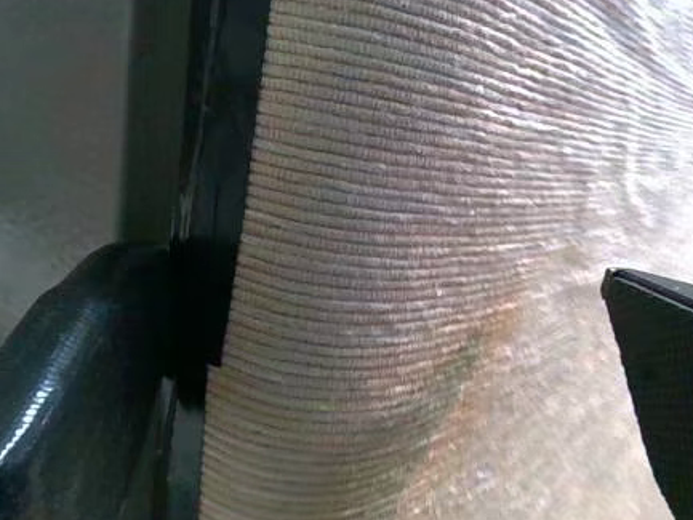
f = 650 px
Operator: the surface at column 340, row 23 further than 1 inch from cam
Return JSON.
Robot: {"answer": true}
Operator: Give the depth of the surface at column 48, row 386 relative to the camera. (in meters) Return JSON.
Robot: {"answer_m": 0.062}
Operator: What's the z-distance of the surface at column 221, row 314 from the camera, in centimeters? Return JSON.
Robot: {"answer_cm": 8.1}
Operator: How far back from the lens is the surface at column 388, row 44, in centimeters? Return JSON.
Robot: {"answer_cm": 7.0}
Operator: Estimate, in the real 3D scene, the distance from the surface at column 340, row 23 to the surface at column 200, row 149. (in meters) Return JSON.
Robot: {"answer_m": 0.023}
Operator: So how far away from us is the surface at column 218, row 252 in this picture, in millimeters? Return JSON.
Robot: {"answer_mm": 80}
